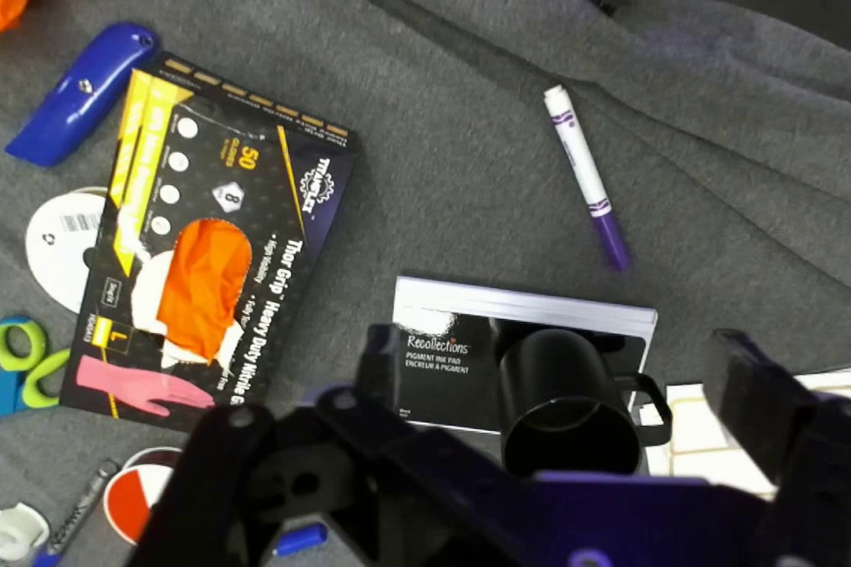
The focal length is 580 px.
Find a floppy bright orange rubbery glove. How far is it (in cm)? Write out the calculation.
Location: (210, 262)
Edge pixels: (168, 276), (238, 296)
Size in pixels = sqrt((238 - 168)^2 + (296 - 276)^2) = 73 px
Physical size ≈ 4.3 cm
Depth = focal length * physical size / size in pixels = 580 * 4.3 / 73 = 34.2 cm
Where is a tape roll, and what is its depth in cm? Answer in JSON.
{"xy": [63, 223], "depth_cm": 41.1}
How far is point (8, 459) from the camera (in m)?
0.520
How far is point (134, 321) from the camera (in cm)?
37.1
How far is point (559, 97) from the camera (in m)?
0.377
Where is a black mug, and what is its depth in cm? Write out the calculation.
Location: (567, 428)
Edge pixels: (500, 403), (664, 398)
Size in pixels = sqrt((664 - 500)^2 + (403 - 398)^2) = 164 px
Physical size ≈ 10.7 cm
Depth = focal length * physical size / size in pixels = 580 * 10.7 / 164 = 37.8 cm
